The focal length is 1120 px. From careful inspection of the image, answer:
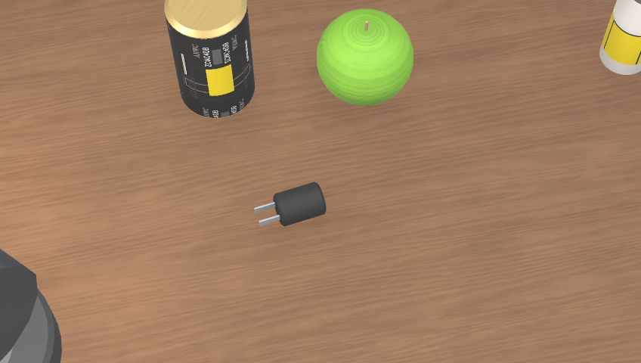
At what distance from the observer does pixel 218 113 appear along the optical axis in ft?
3.180

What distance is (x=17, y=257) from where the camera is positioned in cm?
91.3

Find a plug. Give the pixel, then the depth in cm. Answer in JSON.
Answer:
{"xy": [295, 205], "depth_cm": 90.6}

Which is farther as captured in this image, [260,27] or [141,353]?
[260,27]

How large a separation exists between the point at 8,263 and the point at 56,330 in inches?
5.55

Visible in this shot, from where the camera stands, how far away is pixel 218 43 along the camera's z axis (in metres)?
0.886

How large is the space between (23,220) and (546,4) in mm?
510

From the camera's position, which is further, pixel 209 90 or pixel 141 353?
pixel 209 90

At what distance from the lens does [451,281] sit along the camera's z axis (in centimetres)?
90.0

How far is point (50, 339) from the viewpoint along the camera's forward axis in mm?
841

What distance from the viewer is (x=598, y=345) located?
872mm

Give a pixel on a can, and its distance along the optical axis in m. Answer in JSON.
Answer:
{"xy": [212, 54], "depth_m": 0.896}

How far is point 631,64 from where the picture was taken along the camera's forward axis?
98.8 cm

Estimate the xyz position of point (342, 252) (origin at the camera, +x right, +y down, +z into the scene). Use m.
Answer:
(0.018, 0.058, 0.914)

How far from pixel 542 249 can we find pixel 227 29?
1.020 feet

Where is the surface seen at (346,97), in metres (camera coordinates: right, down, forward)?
(0.022, -0.071, 0.950)

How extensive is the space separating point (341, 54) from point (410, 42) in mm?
64

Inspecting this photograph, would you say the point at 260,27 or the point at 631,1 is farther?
the point at 260,27

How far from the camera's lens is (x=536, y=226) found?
925mm
